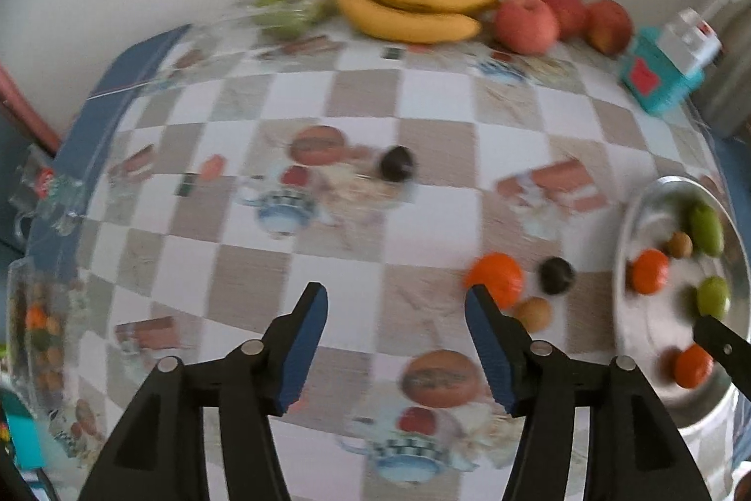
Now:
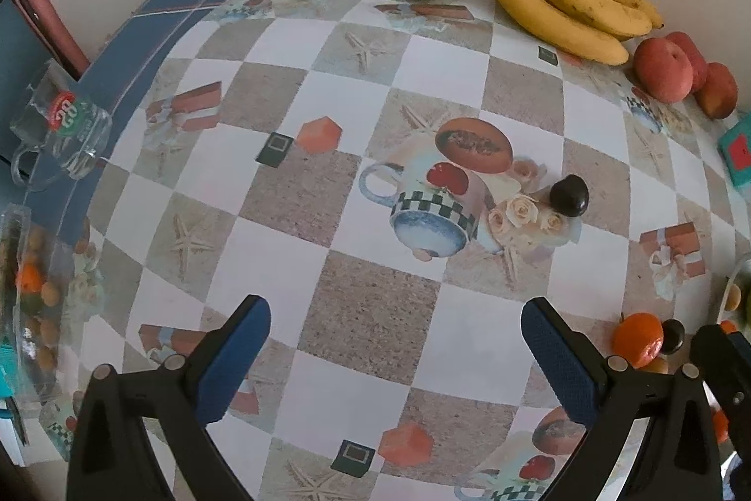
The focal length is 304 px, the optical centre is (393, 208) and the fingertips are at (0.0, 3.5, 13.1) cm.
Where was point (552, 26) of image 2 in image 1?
[390, 26]
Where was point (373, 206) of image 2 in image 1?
[245, 208]
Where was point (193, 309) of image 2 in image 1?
[145, 305]
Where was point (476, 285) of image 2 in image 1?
[318, 252]
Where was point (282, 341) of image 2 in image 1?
[195, 314]
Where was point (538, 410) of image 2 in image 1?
[395, 358]
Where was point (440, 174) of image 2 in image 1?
[288, 175]
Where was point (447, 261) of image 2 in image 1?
[295, 237]
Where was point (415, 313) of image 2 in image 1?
[275, 279]
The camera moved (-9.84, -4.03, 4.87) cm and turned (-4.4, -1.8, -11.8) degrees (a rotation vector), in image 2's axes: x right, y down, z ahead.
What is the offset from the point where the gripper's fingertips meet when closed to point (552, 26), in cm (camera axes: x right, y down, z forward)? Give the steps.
Match in image 1: (390, 26)
Lens distortion: too large to triangulate
Estimated depth ~ 21.4 cm
Right of the camera ~ 14.7 cm
Down from the camera ~ -16.7 cm
From the fingertips = (right, down, depth) - fingertips = (14.7, -16.7, 21.4) - (0.0, 3.5, 13.1) = (14.7, -20.2, 8.3) cm
Between the fingers? no
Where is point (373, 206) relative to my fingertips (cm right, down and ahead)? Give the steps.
Match in image 1: (245, 208)
Lens distortion: too large to triangulate
Estimated depth ~ 18.1 cm
Right of the camera = (x - centre x) * depth / focal length = (373 - 393) * 18.1 / 304 = -1.2 cm
Down from the camera = (y - centre y) * depth / focal length = (206 - 208) * 18.1 / 304 = -0.1 cm
From the fingertips = (right, down, depth) - fingertips = (-1.2, -0.1, 18.1) - (0.0, 3.5, 13.1) = (-1.2, -3.6, 5.0) cm
Between the fingers? no
